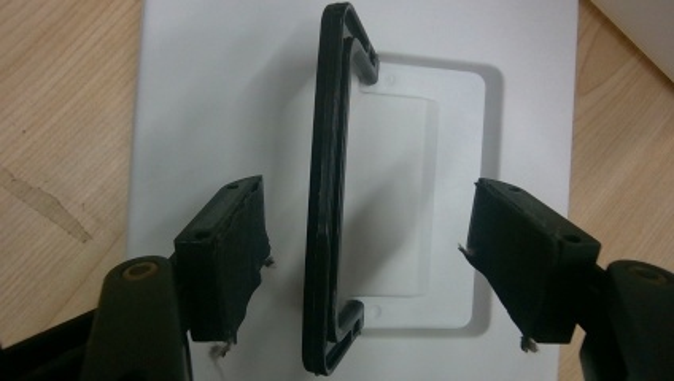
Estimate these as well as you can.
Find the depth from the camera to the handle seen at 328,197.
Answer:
9.0 centimetres
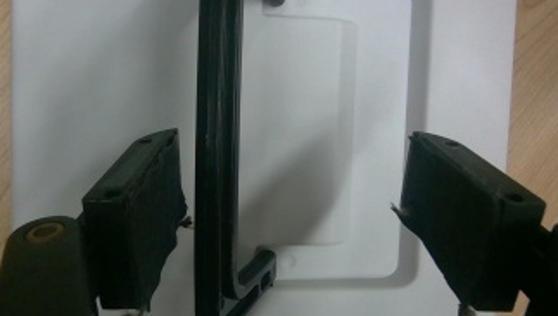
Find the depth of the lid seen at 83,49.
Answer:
10.7 centimetres
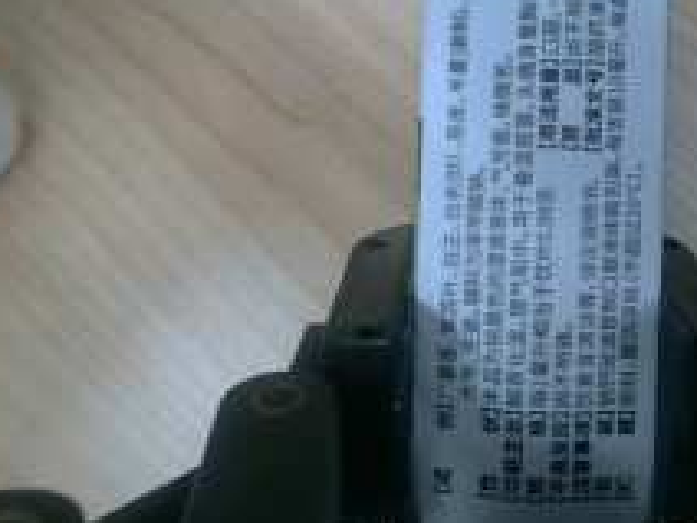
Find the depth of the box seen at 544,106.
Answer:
7.8 centimetres
